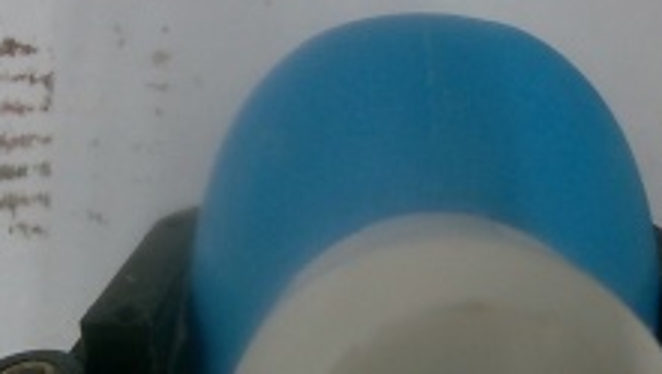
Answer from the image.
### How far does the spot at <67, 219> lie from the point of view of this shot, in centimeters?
~24.1cm

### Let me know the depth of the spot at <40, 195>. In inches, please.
~9.5in

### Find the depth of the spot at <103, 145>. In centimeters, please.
~23.7cm

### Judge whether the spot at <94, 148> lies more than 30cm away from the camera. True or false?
false

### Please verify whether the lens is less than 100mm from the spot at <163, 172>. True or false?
false

